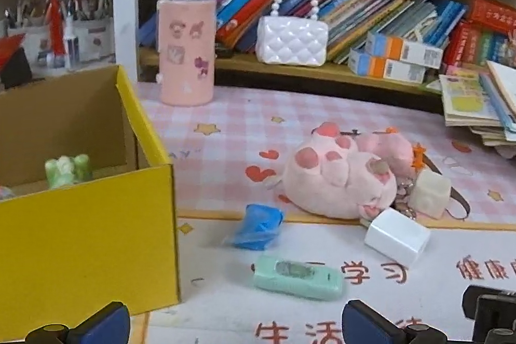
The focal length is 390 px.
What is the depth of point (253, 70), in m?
0.671
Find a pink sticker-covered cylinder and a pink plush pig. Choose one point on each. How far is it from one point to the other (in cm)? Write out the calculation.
Pink sticker-covered cylinder: at (185, 20), depth ≈ 50.1 cm
Pink plush pig: at (329, 177), depth ≈ 34.1 cm
Gap in the image plane ≈ 28.8 cm
Depth gap = 50.1 - 34.1 = 16.0 cm
Straight-line distance = √(gap in the image plane² + depth gap²) = √(28.8² + 16.0²) = 32.9 cm
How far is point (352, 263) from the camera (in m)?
0.332
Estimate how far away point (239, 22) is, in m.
0.673
